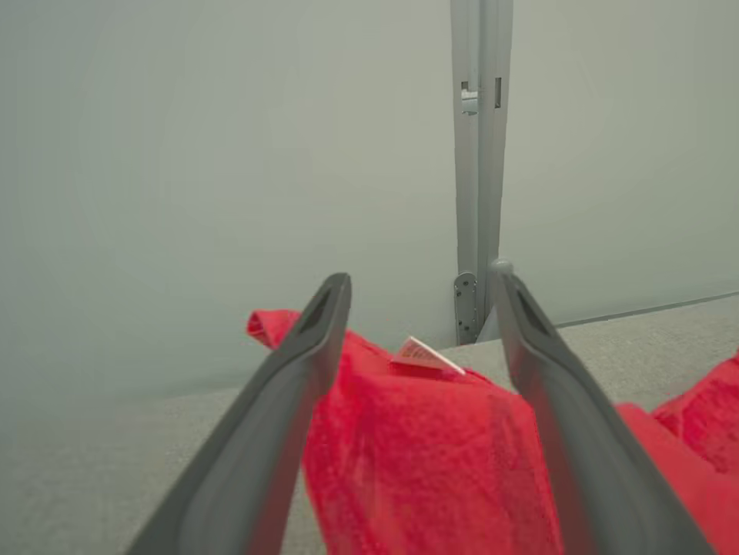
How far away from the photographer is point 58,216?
47.4cm

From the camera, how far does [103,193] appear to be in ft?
1.517

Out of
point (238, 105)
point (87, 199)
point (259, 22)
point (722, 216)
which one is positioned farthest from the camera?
point (722, 216)

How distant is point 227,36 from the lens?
15.15 inches

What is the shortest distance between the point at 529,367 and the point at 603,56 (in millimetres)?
511

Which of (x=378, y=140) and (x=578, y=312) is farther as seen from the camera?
(x=578, y=312)

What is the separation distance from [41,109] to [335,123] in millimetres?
306

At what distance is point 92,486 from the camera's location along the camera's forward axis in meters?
0.219

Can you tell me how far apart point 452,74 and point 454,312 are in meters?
0.347

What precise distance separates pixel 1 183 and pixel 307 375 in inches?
22.05

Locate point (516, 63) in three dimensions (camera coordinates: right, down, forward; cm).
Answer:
(17.3, -25.4, 41.9)

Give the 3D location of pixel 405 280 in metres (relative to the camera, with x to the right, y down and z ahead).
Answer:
(0.054, 0.004, 0.561)

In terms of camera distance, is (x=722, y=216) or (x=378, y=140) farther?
(x=722, y=216)

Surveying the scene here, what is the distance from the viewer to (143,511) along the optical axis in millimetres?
201

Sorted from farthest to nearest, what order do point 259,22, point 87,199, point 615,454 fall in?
point 87,199, point 259,22, point 615,454

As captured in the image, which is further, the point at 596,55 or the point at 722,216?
the point at 722,216

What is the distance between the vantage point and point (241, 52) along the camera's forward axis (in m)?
0.393

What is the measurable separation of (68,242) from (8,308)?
0.487ft

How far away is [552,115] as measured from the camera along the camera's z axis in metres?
0.452

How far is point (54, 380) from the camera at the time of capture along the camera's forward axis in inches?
23.88

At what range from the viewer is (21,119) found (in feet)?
1.355

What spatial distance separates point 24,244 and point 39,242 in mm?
19

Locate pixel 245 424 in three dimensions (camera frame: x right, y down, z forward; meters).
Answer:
(-0.021, 0.025, 0.068)
